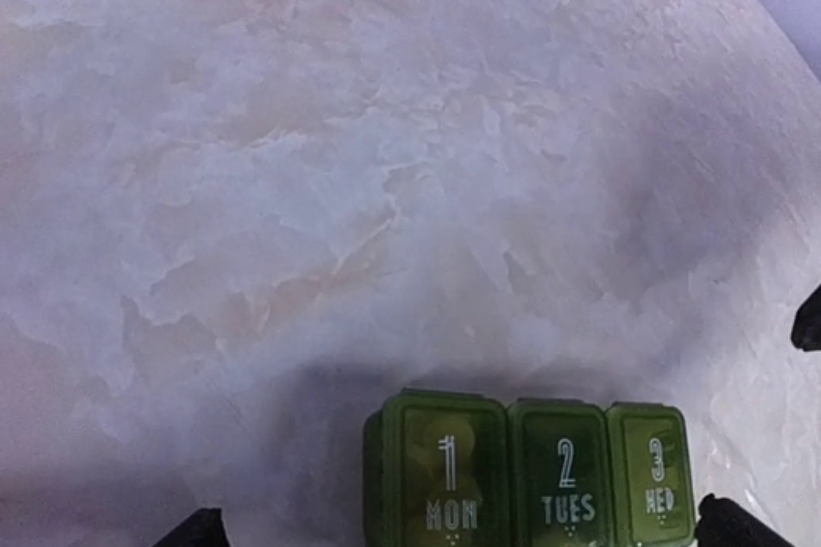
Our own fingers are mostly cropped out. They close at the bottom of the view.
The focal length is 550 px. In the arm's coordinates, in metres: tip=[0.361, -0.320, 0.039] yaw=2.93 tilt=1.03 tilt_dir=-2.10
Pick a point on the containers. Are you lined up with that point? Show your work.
Containers: pixel (526, 485)
Spot straight below the gripper: (443, 541)
Gap right in the image ~ 0.020 m
Gap up in the image ~ 0.012 m
Image right, in the arm's axes = (cos(yaw), sin(yaw)) = (cos(2.93), sin(2.93)) = (-0.978, 0.210)
Image up, in the arm's axes = (-sin(yaw), cos(yaw)) = (-0.210, -0.978)
Move = gap right * image right + gap up * image up = 0.020 * (-0.978, 0.210) + 0.012 * (-0.210, -0.978) = (-0.022, -0.008) m
Goal = tip + move = (0.361, -0.320) + (-0.022, -0.008) = (0.339, -0.328) m
Distance to move = sqrt((-0.022)**2 + (-0.008)**2) = 0.023 m
Lined up (within 0.02 m)? 0.023 >= 0.02, so no
